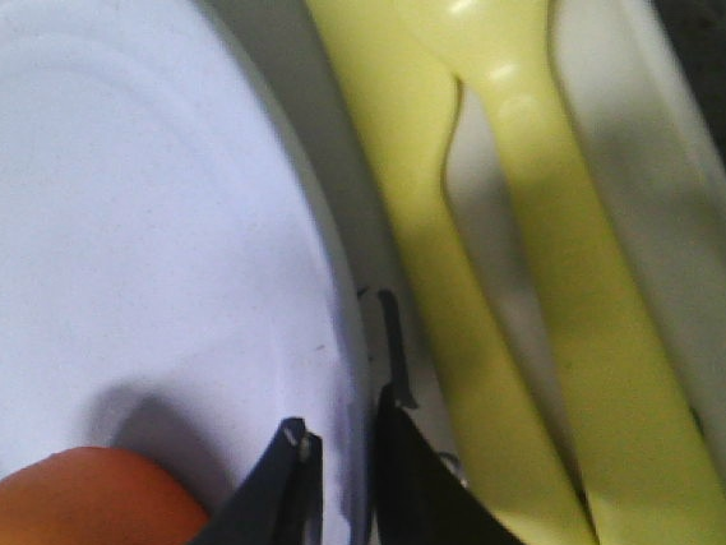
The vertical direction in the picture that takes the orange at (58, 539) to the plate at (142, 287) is up.
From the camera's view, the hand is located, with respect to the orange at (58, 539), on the right.
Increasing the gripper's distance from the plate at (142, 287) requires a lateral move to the right.
